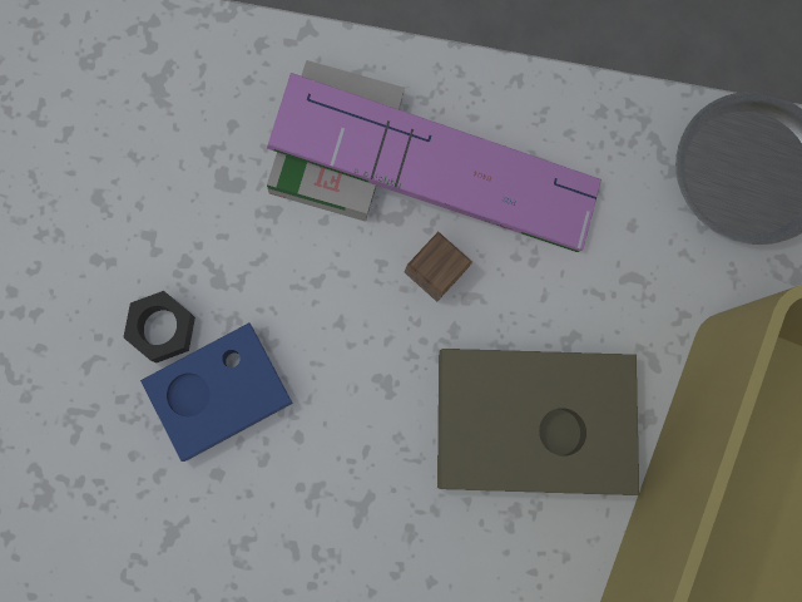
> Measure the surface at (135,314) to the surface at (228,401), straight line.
6.7 centimetres
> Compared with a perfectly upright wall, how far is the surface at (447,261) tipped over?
90°
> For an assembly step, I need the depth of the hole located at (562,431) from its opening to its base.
1.2 centimetres
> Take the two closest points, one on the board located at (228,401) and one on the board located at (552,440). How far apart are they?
7.7 centimetres
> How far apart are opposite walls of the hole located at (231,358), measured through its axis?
0.9 centimetres
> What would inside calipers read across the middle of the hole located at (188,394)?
2.2 centimetres
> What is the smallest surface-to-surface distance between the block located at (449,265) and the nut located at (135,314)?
11.5 centimetres
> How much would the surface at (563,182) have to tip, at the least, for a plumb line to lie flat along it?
81°
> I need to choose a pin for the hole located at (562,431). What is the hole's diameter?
2.4 centimetres
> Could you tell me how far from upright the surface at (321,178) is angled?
90°
